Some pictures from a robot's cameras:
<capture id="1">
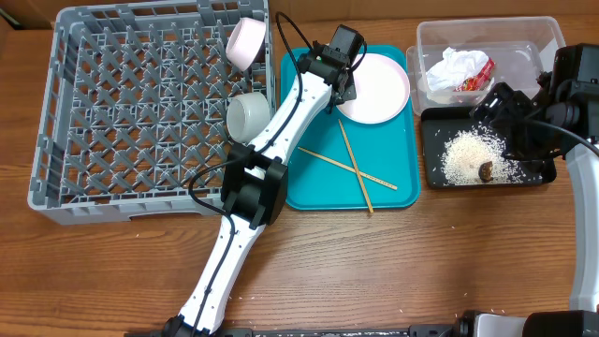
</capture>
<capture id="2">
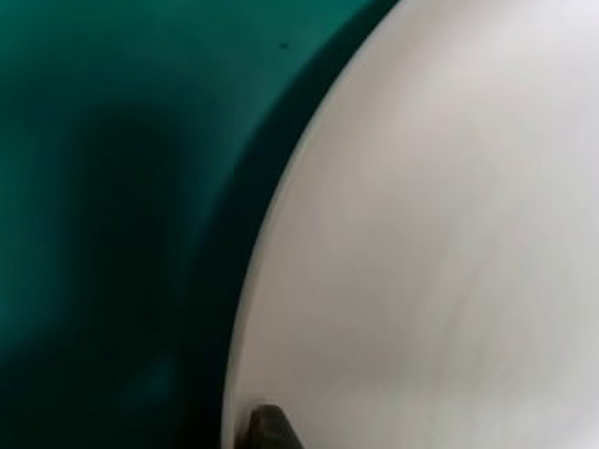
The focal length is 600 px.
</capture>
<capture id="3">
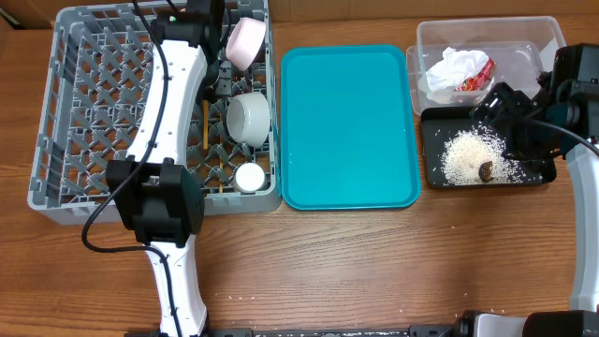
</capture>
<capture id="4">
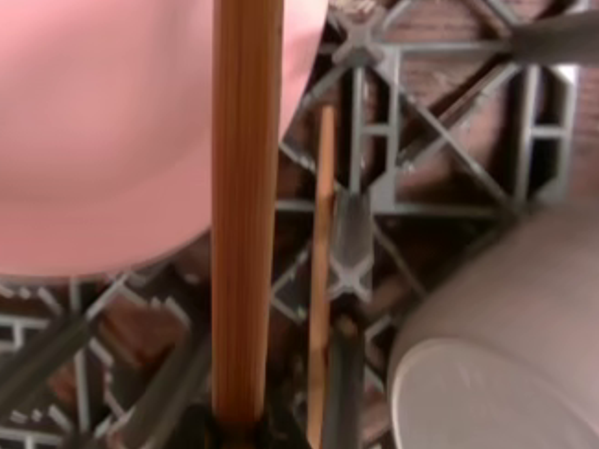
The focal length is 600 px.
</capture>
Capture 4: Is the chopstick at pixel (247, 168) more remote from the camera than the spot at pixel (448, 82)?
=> no
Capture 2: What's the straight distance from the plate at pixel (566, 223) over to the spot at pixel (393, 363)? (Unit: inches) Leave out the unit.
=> 1.6
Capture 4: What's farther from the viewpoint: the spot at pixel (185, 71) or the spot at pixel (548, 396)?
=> spot at pixel (185, 71)
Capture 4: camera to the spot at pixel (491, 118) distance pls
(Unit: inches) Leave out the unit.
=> 7.9
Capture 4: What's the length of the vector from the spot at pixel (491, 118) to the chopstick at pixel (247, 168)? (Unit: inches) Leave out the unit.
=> 5.9
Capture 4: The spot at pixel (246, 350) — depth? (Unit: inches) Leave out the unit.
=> 3.2
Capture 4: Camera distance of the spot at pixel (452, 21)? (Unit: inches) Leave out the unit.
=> 7.6
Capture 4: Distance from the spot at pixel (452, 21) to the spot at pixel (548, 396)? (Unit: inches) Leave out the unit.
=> 4.9
